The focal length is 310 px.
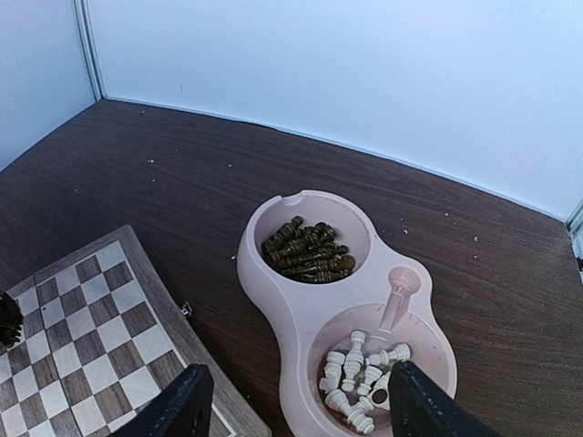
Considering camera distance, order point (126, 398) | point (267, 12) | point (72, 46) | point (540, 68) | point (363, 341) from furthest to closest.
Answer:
point (72, 46), point (267, 12), point (540, 68), point (363, 341), point (126, 398)

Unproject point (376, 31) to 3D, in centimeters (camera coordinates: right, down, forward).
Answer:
(12.6, -28.8, 41.2)

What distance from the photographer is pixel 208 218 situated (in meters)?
0.393

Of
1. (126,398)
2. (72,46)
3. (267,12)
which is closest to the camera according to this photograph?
(126,398)

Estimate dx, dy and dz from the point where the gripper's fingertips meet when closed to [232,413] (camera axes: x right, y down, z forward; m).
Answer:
(-0.052, 0.104, 0.117)

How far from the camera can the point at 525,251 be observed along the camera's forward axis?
382 mm

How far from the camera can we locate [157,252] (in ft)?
1.140

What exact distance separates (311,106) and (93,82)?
618mm

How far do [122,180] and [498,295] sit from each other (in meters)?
0.568

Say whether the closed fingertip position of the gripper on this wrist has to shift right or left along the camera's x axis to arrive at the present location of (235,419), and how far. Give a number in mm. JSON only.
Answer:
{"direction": "left", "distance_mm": 50}

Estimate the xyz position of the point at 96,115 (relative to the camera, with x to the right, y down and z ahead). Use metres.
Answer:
(-0.475, -0.240, 0.603)

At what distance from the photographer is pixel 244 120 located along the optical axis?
1.958ft

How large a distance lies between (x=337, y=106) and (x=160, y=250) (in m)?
0.376

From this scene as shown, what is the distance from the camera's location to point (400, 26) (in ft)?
1.291

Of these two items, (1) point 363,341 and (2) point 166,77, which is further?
(2) point 166,77

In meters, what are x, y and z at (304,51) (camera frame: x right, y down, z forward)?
(0.015, -0.279, 0.475)

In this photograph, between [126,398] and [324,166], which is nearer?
[126,398]

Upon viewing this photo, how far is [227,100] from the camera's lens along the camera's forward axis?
23.32 inches

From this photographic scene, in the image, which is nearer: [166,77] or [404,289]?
[404,289]

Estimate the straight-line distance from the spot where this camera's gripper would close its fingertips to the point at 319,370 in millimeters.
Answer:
173

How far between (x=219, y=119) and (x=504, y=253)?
557mm

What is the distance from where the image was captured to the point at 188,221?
38.6cm

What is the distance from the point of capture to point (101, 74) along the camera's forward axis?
25.90 inches

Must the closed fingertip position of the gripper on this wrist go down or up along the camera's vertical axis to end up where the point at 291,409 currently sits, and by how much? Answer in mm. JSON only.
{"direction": "down", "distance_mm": 99}

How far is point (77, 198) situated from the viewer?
0.404m

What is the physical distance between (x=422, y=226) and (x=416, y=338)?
0.191m

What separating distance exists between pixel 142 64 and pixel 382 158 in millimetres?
572
